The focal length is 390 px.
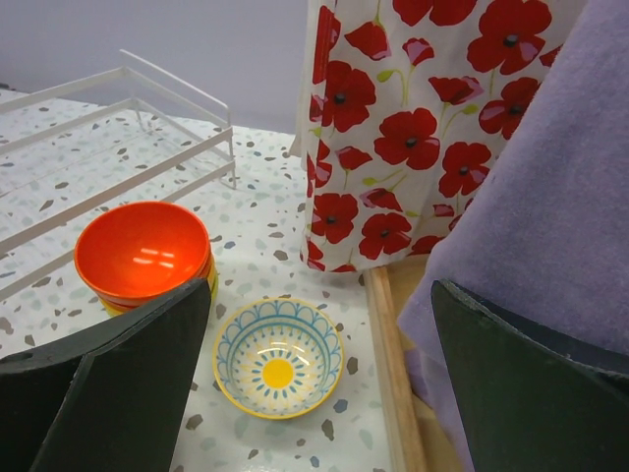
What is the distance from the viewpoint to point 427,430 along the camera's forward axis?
335 mm

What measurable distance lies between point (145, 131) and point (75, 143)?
0.116m

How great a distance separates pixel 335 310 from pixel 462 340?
1.139 ft

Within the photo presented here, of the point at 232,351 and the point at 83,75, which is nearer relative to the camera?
the point at 232,351

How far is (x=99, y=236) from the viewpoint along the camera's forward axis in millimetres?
357

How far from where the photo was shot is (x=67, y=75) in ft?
2.482

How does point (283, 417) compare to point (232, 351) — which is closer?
point (283, 417)

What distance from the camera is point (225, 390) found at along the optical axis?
1.089ft

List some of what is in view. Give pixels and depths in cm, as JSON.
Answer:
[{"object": "patterned bowl", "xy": [280, 357], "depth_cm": 40.4}]

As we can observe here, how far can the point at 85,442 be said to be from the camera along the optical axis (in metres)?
0.073

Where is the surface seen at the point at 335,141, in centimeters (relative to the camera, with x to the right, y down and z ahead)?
(1.2, -9.0, 34.7)

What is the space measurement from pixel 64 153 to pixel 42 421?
707mm

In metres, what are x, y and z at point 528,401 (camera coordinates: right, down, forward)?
(0.043, 0.034, 0.081)

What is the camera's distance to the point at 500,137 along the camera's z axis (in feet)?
1.199

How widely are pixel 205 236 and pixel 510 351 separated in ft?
1.042

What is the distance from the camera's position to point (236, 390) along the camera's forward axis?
14.00 inches

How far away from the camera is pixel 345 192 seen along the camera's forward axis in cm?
38.4

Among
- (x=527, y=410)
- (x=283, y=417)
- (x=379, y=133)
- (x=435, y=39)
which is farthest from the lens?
(x=379, y=133)
